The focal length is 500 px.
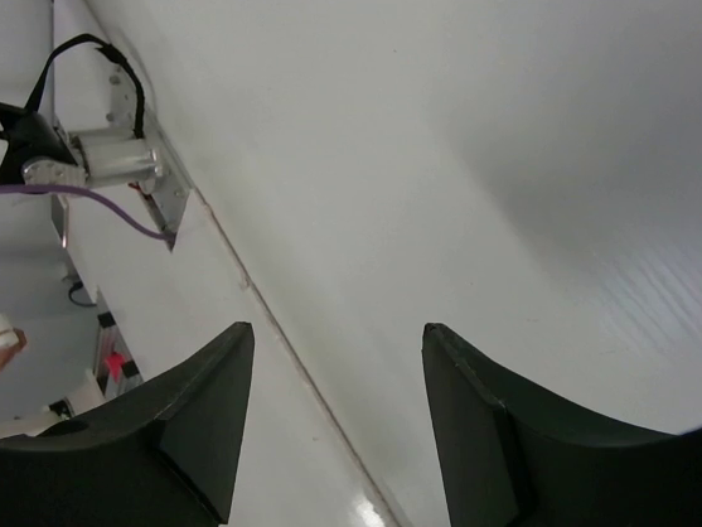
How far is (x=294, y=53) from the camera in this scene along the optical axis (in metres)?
0.356

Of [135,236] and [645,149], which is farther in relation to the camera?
[135,236]

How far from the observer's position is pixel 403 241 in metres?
0.328

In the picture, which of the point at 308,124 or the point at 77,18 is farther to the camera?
the point at 77,18

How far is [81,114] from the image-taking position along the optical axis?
0.732 metres

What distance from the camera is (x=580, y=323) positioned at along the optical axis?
9.98 inches

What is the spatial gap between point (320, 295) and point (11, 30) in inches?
27.20

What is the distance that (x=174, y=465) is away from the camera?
8.0 centimetres

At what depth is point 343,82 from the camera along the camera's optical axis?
0.329m

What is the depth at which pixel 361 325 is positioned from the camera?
1.270 feet

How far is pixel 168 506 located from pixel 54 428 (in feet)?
0.070

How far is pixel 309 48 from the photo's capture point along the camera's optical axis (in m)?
0.343

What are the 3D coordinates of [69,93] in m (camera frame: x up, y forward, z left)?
(0.260, 0.747, 0.431)

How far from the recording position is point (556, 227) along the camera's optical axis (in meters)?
0.248

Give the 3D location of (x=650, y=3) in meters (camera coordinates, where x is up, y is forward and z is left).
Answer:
(0.103, 0.194, -0.118)

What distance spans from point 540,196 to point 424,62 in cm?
10.0

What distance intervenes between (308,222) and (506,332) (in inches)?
7.20

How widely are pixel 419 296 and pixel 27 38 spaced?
783 millimetres

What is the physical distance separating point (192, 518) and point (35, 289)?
1498mm

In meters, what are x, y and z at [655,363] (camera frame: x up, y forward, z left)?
(-0.047, 0.231, -0.143)

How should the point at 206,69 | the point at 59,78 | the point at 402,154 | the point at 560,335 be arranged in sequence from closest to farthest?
the point at 560,335 → the point at 402,154 → the point at 206,69 → the point at 59,78

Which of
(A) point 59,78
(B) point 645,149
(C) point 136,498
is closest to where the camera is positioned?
(C) point 136,498

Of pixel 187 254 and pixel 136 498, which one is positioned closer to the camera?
pixel 136 498
